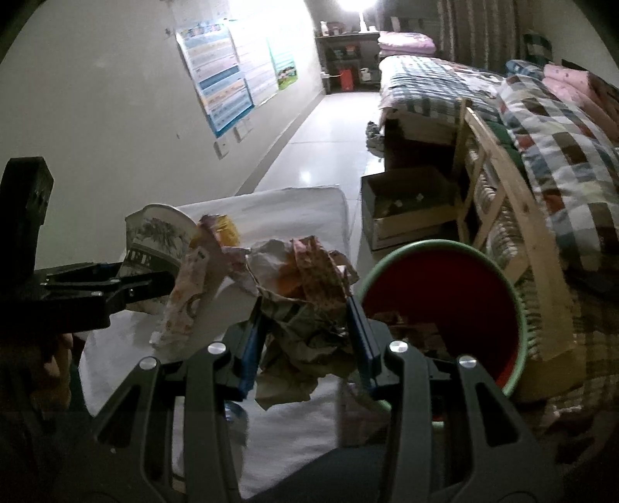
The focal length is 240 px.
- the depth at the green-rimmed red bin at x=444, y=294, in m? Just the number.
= 0.328
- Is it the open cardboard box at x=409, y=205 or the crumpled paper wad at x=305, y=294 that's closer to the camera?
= crumpled paper wad
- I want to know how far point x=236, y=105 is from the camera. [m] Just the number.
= 1.038
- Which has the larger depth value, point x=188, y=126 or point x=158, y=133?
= point x=188, y=126
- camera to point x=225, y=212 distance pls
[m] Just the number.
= 0.478
